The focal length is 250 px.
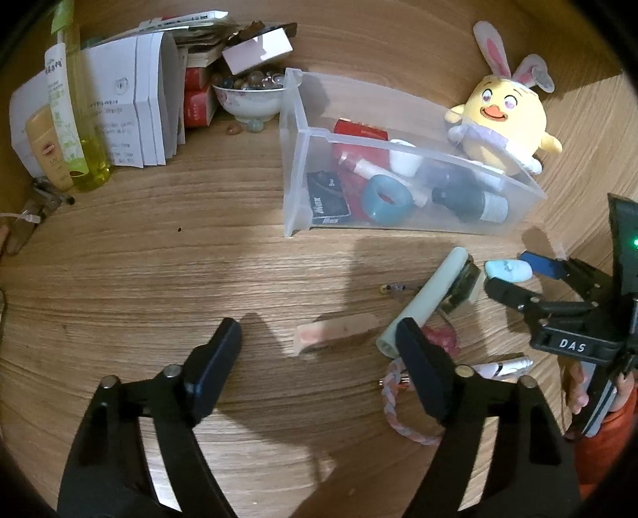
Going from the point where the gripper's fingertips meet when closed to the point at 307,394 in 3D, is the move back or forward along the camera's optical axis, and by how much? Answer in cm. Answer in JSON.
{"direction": "back", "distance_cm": 2.2}

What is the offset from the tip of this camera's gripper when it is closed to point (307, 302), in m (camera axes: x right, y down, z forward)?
(-0.007, -0.009, 0.009)

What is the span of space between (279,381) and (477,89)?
1.569 ft

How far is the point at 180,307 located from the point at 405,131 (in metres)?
0.305

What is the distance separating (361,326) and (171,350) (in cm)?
10.0

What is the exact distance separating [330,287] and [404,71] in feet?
1.192

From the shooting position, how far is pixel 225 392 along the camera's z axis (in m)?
0.101

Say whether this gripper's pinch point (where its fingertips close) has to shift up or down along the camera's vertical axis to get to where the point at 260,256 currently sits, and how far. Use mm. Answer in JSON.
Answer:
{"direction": "up", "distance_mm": 36}

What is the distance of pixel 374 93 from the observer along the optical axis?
22.1cm

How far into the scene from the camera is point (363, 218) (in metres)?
0.172

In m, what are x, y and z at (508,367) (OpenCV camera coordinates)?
(0.125, 0.073, 0.114)

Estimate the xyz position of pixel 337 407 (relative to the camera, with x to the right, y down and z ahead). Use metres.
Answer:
(0.009, 0.075, 0.107)

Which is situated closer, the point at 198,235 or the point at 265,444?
the point at 265,444

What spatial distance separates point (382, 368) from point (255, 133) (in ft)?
0.844

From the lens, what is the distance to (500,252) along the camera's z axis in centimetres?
20.7

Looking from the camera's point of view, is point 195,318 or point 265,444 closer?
point 265,444

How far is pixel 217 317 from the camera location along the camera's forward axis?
12.3cm

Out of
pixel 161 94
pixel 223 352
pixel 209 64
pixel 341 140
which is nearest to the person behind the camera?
pixel 223 352

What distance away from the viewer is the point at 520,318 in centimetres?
16.1

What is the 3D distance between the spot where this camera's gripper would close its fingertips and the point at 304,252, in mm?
50

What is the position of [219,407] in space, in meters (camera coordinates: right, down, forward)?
(-0.049, 0.072, 0.096)

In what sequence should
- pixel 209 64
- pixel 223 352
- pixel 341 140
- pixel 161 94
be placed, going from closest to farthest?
pixel 223 352 < pixel 341 140 < pixel 161 94 < pixel 209 64

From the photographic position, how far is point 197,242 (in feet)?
0.489

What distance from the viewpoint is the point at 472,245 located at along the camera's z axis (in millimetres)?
202

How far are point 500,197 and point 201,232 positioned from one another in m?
0.241

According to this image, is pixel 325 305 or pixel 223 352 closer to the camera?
pixel 223 352

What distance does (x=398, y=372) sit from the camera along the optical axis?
4.33 inches
